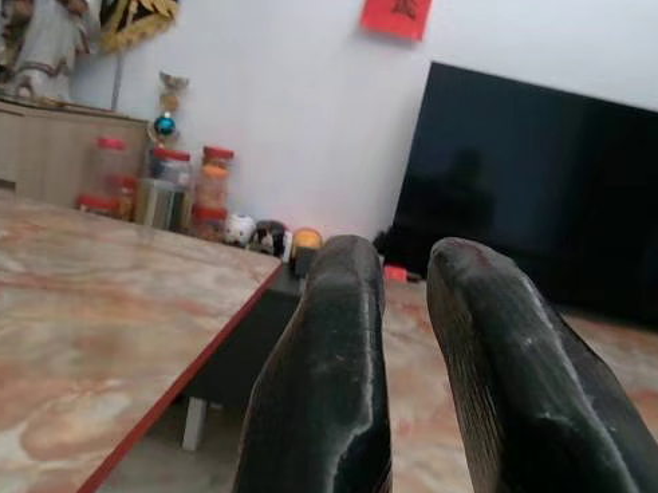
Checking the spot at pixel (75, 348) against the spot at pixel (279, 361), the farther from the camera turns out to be the spot at pixel (75, 348).
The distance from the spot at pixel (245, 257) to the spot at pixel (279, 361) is 36 inches.
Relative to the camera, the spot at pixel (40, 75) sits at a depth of 59 inches.
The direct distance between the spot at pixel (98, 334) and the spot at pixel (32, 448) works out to 7 inches.
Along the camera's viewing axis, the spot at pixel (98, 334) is 21 inches out.
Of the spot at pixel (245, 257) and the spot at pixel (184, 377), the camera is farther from the spot at pixel (245, 257).
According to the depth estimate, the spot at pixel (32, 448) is 14 inches from the camera.
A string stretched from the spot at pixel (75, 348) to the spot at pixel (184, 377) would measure 4 inches.
